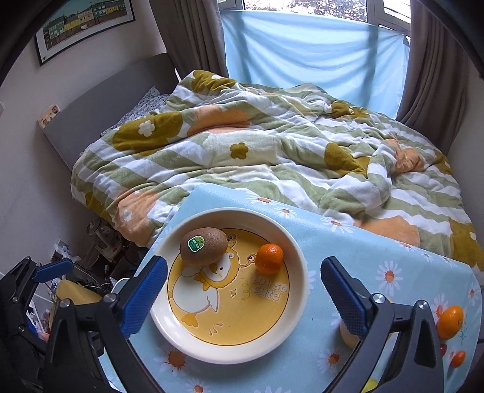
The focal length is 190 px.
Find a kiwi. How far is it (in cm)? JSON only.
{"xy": [204, 246], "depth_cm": 21.9}
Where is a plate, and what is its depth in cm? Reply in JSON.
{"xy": [222, 313], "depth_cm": 20.0}
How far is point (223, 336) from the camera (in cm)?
18.2
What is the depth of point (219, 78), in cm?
77.4
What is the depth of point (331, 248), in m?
0.237
